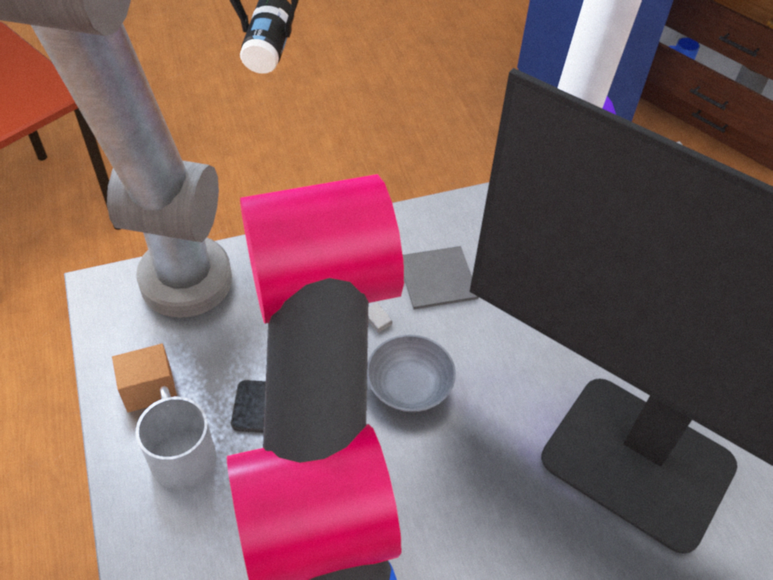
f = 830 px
The segment joining pixel (488, 142) and the monitor near (635, 301) has a length of 1.72 m.
Of the monitor near (635, 301) and the tile near (437, 277), the more remote from the camera is the tile.
The range from the camera to pixel (488, 142) is 2.56 m.
Depth-wise, of the jar near (266, 35) and the mug near (175, 437), the nearer is the mug.
The tile near (437, 277) and pixel (11, 186) are 1.62 m apart.
